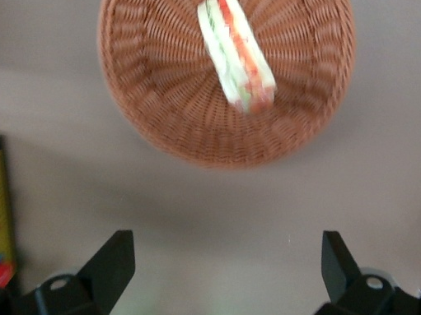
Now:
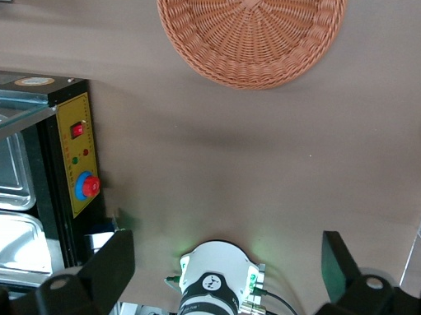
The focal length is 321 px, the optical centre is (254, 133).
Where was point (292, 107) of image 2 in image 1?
[271, 185]
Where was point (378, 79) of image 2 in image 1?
[377, 159]
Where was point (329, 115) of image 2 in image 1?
[315, 196]
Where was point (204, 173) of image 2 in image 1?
[156, 255]
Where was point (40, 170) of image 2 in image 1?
out of view
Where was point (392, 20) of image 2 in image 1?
[400, 94]
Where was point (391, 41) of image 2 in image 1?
[397, 117]
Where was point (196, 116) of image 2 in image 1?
[149, 188]
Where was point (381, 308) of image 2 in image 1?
on the gripper
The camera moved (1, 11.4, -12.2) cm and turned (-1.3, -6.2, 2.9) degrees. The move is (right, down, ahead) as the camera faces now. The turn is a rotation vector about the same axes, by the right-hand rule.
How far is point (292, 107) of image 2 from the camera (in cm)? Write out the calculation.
In image 1: (271, 185)
Lens distortion: small
With the camera's turn undone = (271, 185) rotated by (1.3, 6.2, -2.9) degrees = (309, 176)
Shift in y = 176 - 107 = 69 px
Pixels from centre = 176 - 133 = 43 px
Depth = (focal length × move down - pixels from centre × move ahead) / shift = (321 × 11.4 - 43 × (-12.2)) / 69 = (3659.4 - (-524.6)) / 69 = 4184 / 69 = 60.6 cm
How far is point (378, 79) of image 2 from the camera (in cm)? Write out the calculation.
In image 1: (377, 159)
Lens distortion: small
With the camera's turn undone = (377, 159) rotated by (1.3, 6.2, -2.9) degrees = (420, 145)
Shift in y = 145 - 79 = 66 px
Pixels from centre = 145 - 133 = 12 px
Depth = (focal length × move down - pixels from centre × move ahead) / shift = (321 × 11.4 - 12 × (-12.2)) / 66 = (3659.4 - (-146.4)) / 66 = 3805.8 / 66 = 57.7 cm
